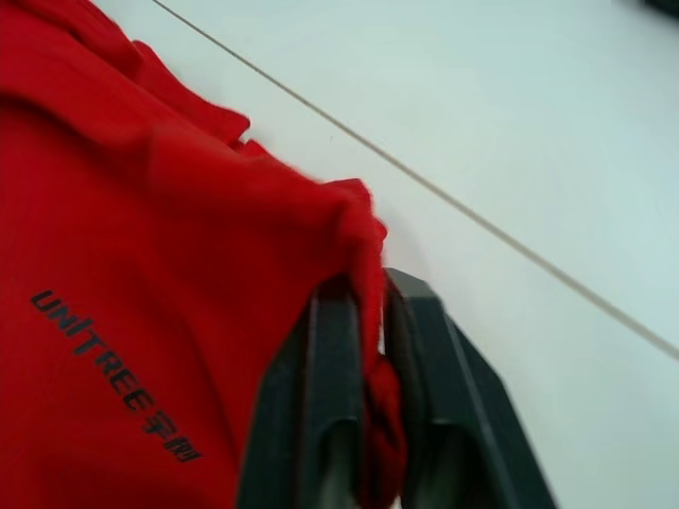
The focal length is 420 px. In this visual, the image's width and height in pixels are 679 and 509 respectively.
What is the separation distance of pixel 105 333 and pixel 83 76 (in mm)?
101

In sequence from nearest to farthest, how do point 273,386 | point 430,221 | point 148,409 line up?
1. point 273,386
2. point 148,409
3. point 430,221

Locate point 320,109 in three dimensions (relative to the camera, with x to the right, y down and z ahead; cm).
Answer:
(-0.9, -7.5, 21.8)

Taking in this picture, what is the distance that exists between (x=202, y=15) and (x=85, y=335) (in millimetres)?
215

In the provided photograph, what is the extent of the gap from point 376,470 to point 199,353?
0.087 metres

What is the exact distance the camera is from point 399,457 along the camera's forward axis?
62 mm

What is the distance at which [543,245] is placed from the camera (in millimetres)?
180

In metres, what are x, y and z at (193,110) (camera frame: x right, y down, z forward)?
(-0.065, -0.064, 0.186)

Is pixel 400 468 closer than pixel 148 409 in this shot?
Yes

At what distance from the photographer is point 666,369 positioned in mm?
153

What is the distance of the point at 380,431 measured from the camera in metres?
0.064

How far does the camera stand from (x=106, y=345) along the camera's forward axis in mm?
136

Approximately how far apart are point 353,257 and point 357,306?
0.012 meters

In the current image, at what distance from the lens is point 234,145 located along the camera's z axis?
186 mm

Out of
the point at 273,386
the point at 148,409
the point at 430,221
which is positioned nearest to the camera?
the point at 273,386

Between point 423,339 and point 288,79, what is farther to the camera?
point 288,79

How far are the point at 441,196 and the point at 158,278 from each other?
0.125 m

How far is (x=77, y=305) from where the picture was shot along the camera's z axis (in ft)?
0.462

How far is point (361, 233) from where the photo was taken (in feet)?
0.265

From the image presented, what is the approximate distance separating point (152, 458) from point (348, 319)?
91 mm

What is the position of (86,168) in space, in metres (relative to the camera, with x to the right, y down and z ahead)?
(-0.097, -0.032, 0.158)

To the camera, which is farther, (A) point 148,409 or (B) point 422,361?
(A) point 148,409

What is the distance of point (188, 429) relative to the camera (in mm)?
126
